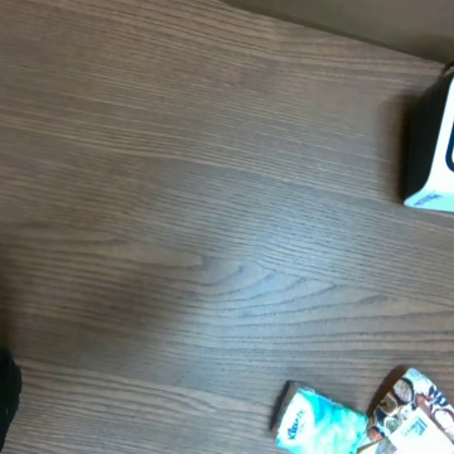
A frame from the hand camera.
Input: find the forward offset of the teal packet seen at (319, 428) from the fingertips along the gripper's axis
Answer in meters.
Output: Approx. 0.176 m.
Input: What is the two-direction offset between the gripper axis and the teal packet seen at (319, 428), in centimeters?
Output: Move 8.2 cm to the right and 24.6 cm down.
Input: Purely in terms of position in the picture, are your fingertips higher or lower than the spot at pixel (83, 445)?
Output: The fingertips are higher in the picture.
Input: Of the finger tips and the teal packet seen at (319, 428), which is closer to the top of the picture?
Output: The finger tips are closer to the top edge than the teal packet seen at (319, 428).
